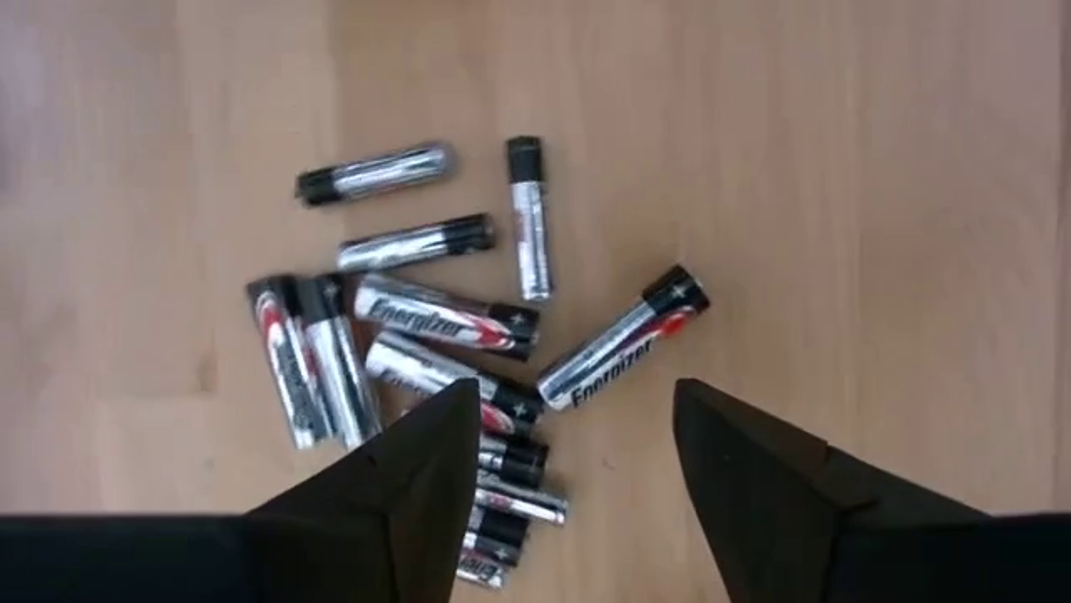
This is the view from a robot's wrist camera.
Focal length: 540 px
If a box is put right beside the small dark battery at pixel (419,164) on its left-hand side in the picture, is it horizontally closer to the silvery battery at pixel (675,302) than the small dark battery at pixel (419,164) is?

no

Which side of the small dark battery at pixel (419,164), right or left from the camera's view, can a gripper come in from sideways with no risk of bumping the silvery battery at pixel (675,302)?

left

